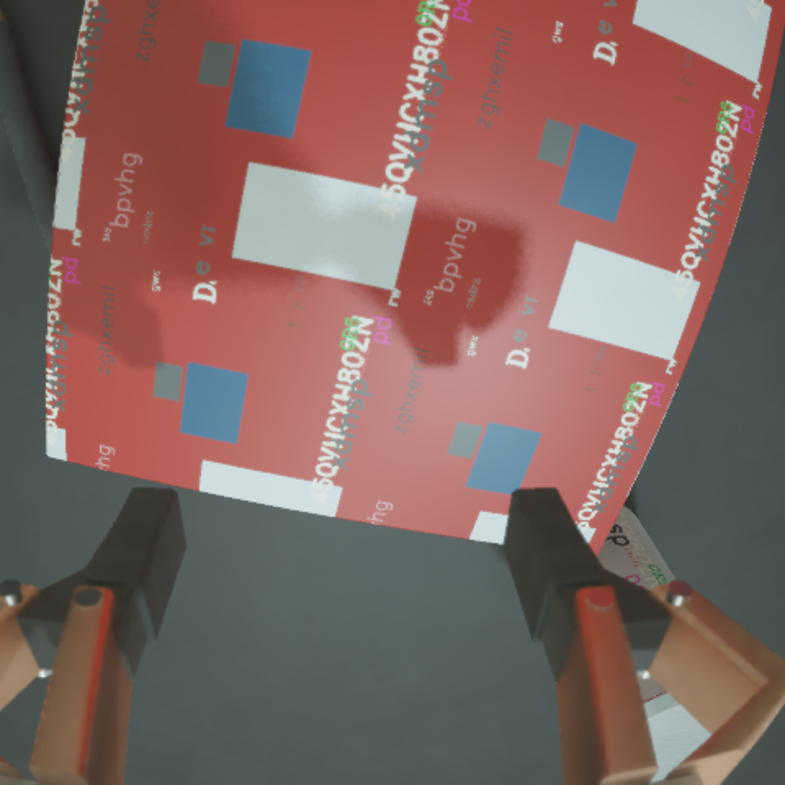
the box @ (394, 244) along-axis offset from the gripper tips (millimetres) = 57
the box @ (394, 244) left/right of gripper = right
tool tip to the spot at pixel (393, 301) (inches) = 2.6
